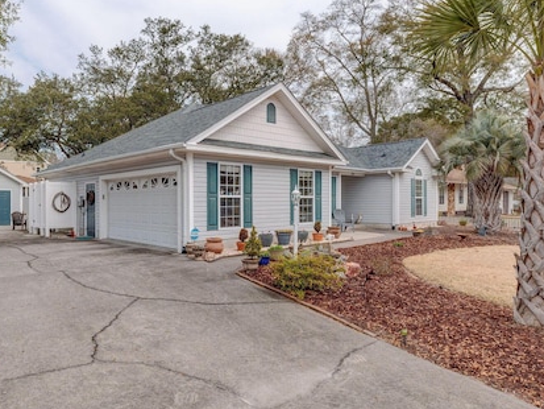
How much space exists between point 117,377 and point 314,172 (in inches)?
450

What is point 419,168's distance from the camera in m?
20.0

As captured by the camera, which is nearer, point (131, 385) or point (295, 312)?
point (131, 385)

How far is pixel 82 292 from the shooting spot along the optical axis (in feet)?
18.9

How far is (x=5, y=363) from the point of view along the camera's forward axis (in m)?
3.23

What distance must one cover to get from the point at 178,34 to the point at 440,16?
26.4 meters

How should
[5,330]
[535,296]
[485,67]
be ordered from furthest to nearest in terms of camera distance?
[485,67] → [535,296] → [5,330]

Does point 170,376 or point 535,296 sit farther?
point 535,296

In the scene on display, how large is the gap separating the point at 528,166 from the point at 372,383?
3397 millimetres

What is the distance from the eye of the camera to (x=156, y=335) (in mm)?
4187

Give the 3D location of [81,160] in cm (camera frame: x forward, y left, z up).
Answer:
(1456, 800, 184)

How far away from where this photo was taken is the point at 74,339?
12.8ft

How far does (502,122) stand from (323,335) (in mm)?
14961

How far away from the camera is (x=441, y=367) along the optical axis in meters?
3.99

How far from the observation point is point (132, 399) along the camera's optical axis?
281 centimetres

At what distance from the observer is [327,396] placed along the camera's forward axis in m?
3.16

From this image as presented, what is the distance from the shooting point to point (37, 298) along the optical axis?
5307 mm

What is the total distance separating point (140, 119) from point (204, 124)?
16.8 meters

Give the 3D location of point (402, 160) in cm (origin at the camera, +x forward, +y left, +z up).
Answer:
(1877, -597, 207)

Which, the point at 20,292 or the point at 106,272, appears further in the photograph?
the point at 106,272

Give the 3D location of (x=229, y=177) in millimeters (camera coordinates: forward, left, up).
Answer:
(11075, 1321, 801)

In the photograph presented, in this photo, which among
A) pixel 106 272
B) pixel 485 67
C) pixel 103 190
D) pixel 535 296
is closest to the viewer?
pixel 535 296

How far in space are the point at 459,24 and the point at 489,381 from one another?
14.2 feet
